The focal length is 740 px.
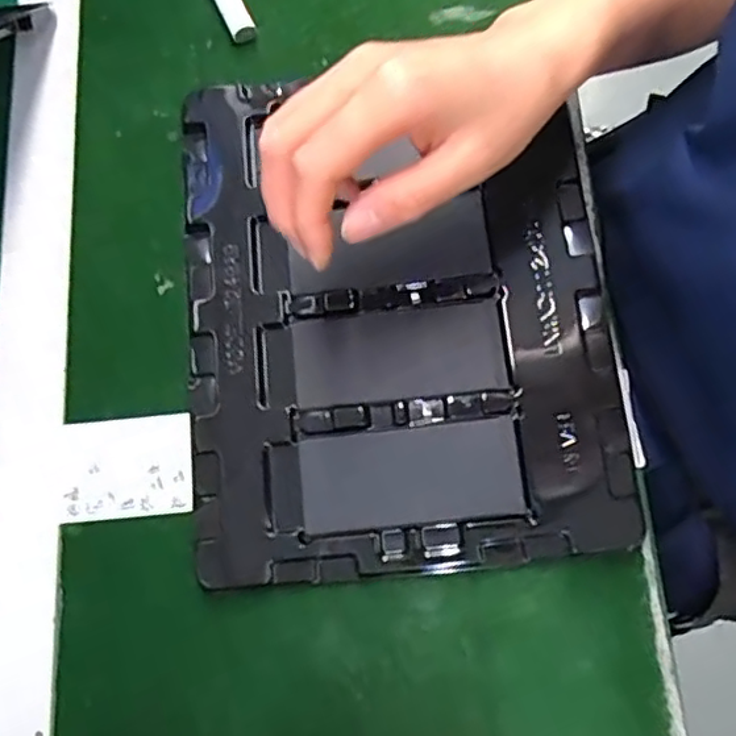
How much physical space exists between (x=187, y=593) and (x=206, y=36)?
0.320m

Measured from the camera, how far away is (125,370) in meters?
0.408

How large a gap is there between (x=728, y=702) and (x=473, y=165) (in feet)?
3.460

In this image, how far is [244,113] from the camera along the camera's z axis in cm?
41.5

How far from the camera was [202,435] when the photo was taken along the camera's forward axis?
0.395 meters

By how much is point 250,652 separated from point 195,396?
0.130m

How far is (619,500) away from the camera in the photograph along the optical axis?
1.200 feet

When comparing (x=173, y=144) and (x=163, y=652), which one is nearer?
(x=163, y=652)

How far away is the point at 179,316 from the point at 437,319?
14.3 cm

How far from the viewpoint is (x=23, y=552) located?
1.302 feet

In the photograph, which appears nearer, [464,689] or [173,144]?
[464,689]

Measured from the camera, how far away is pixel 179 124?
42.7 centimetres

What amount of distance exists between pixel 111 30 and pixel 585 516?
39.7 centimetres

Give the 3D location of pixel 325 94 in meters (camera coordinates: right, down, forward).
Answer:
(-0.017, -0.108, 0.282)

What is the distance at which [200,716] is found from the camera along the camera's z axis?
37.2 cm

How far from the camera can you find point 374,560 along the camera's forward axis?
1.218 feet

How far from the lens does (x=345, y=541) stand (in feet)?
1.224

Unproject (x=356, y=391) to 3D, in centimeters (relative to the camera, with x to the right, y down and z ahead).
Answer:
(-0.6, 1.2, 38.9)

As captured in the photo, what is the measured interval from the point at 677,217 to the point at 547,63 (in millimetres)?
83

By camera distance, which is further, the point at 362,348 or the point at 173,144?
the point at 173,144

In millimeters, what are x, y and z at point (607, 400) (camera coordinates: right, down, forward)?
(121, 16, 374)
